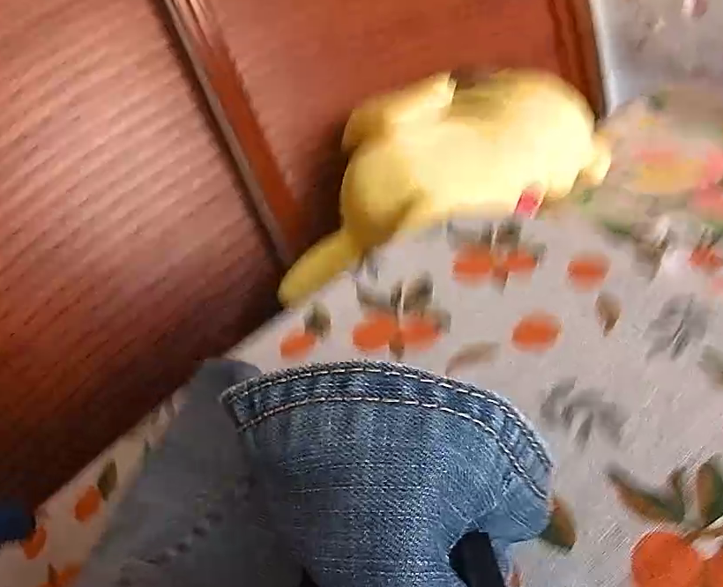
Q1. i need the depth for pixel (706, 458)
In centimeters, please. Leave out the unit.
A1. 14.8

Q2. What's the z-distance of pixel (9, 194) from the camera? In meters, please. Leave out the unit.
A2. 0.567

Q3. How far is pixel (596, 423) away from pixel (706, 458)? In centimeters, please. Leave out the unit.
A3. 4.1

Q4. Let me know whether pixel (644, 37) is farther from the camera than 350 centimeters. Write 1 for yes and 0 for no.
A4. 0

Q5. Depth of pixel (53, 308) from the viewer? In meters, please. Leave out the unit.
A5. 0.637

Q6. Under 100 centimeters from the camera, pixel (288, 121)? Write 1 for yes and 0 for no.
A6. 1

